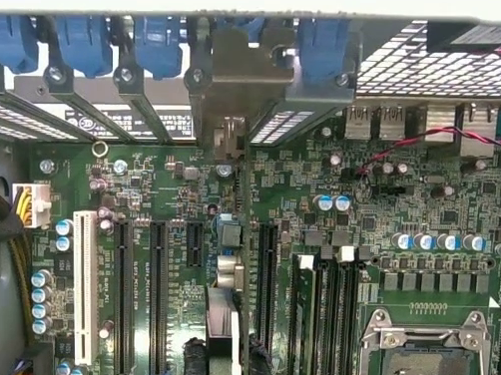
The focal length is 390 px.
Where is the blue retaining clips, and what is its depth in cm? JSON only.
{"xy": [82, 38], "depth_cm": 9.6}
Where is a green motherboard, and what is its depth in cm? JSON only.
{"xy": [181, 187], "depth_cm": 22.1}
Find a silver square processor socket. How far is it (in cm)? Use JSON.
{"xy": [426, 372], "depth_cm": 22.8}
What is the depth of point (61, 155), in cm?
22.0
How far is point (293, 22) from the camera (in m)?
0.10
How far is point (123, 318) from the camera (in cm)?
22.7
